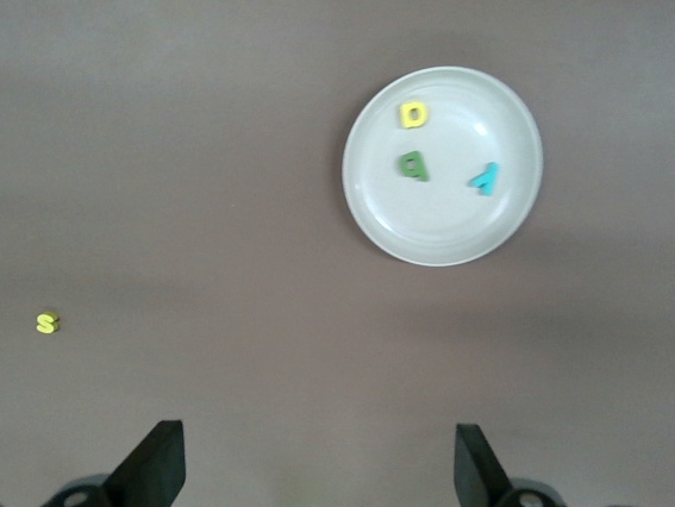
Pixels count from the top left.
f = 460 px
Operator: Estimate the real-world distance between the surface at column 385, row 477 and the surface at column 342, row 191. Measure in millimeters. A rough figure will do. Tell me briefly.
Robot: Around 381 millimeters, point to point.
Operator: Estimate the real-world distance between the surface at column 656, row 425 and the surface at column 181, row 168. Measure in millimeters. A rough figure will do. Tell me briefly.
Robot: Around 645 millimeters, point to point.
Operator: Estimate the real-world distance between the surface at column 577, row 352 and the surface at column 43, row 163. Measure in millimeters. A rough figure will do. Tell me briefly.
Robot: Around 641 millimeters, point to point.
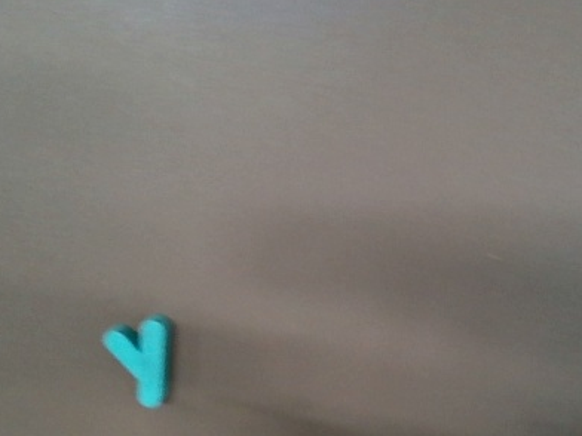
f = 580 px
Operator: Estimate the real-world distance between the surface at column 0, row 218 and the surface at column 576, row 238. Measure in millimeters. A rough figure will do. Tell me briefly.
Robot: Around 207 millimeters, point to point.
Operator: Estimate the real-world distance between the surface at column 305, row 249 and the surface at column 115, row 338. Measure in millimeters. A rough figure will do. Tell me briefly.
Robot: Around 77 millimeters, point to point.
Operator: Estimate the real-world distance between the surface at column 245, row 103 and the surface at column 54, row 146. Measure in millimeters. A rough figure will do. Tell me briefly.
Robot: Around 70 millimeters, point to point.
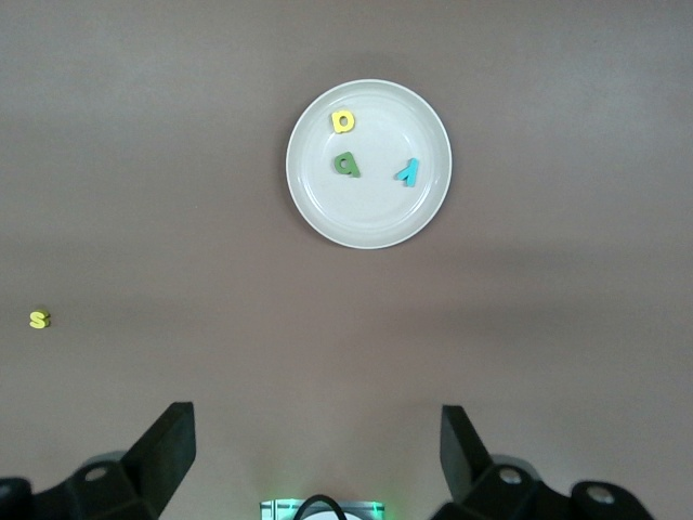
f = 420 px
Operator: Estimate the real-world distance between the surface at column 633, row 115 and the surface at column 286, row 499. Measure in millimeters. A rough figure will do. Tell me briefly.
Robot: Around 729 millimeters, point to point.
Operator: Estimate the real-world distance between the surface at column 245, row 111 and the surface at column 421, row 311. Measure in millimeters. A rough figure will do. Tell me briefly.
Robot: Around 343 millimeters, point to point.
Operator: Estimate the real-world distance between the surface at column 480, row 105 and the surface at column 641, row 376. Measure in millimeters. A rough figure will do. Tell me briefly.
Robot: Around 457 millimeters, point to point.
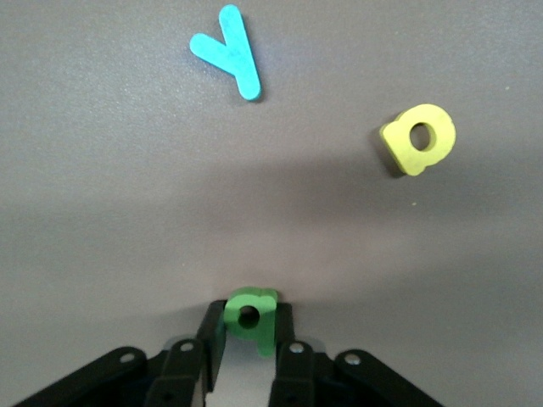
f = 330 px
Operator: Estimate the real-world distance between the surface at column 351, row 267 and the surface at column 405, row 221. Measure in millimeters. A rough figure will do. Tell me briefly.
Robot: Around 31 millimeters, point to point.
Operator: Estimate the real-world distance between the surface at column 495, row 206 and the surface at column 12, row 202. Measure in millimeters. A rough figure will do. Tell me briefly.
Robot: Around 217 millimeters, point to point.
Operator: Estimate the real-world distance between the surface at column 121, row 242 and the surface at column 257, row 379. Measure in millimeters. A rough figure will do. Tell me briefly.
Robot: Around 95 millimeters, point to point.
